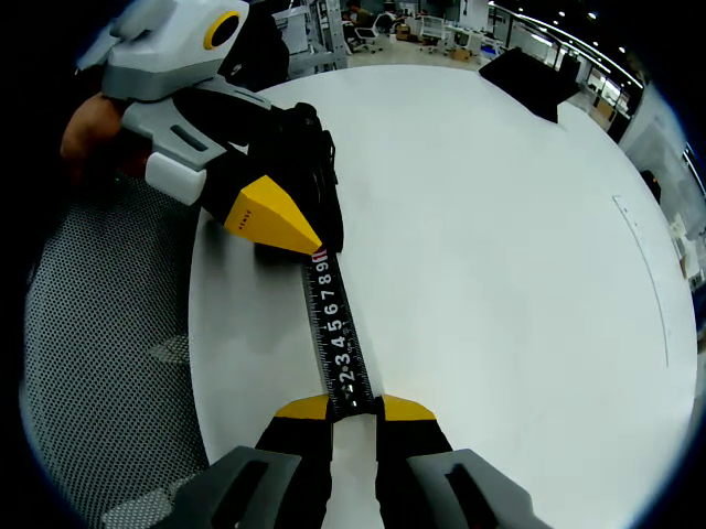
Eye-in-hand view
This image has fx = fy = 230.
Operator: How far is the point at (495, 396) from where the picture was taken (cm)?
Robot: 11.6
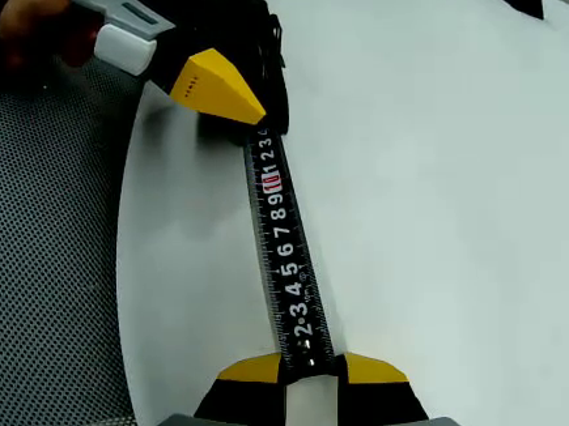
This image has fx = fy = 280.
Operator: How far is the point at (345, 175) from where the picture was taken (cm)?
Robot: 15.8
